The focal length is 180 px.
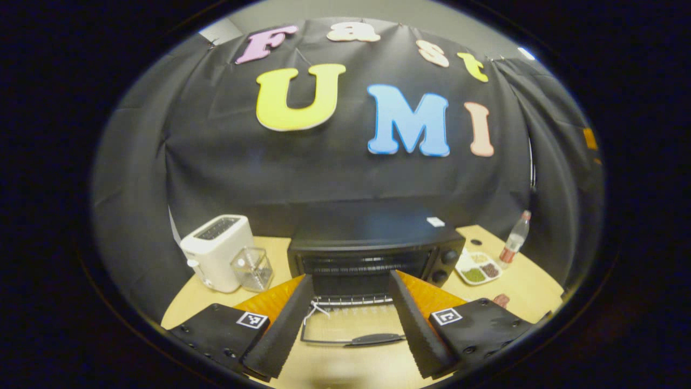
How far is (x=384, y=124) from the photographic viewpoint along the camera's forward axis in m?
0.53

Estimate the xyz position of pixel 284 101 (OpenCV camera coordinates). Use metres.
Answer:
(-0.210, -0.379, 0.477)

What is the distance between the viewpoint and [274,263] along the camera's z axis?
19.03 inches

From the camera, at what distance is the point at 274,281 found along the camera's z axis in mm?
395

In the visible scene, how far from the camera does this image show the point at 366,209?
44.4 centimetres

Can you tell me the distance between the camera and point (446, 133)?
0.54 m

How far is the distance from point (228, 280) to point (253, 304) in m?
0.35

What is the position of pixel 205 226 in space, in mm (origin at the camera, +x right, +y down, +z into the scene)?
(-398, 88, 365)

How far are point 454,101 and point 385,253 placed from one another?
719mm

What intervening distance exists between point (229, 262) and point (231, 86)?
71.5cm

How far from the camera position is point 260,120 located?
0.48 m

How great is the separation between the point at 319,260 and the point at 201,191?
2.115ft

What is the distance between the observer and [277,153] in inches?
20.78

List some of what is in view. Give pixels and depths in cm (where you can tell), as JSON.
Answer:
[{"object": "white toaster", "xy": [216, 251], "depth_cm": 28.6}, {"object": "electric oven", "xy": [372, 254], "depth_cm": 27.3}, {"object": "handle", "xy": [375, 339]}]

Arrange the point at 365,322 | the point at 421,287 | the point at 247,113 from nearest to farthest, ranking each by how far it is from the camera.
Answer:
the point at 421,287
the point at 365,322
the point at 247,113

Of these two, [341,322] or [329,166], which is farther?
[329,166]

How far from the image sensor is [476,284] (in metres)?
0.31

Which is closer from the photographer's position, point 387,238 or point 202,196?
point 387,238
